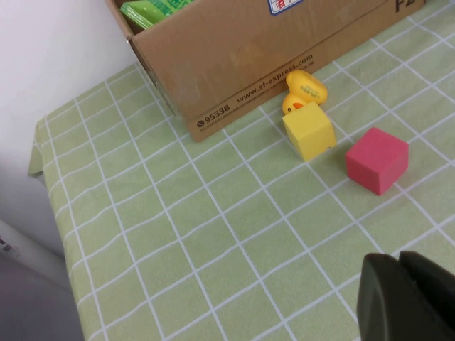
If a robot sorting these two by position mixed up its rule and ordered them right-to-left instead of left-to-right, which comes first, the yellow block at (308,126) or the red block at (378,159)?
the red block
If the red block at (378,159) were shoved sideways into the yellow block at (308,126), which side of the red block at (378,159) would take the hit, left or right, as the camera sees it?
left
